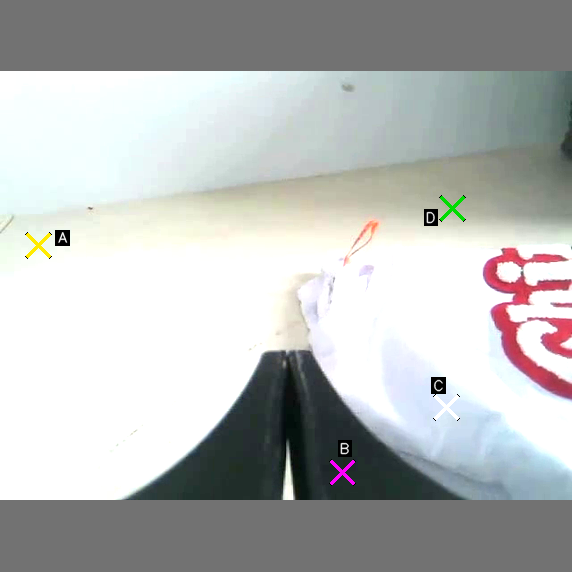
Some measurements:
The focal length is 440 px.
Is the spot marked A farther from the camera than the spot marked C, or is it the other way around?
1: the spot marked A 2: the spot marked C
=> 1
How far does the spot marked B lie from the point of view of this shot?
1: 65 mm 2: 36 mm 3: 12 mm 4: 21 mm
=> 1
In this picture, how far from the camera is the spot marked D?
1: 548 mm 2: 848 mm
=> 1
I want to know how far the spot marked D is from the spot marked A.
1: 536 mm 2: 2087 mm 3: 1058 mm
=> 1
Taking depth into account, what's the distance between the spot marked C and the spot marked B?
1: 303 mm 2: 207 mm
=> 2
